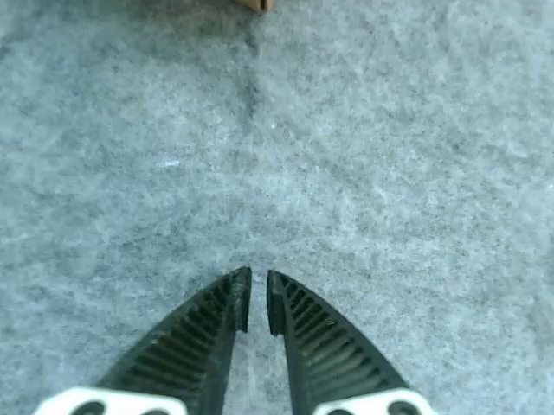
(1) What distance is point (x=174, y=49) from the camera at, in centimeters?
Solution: 13.9 centimeters or so.
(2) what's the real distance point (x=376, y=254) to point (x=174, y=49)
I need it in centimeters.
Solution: About 10.2 centimeters.
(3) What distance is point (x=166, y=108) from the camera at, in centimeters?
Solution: That's 13.6 centimeters.
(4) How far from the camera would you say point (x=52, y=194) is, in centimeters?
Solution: Somewhere near 12.8 centimeters.
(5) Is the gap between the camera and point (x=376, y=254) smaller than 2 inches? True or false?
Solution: false
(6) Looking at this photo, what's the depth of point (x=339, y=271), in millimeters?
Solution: 135 millimeters, roughly.
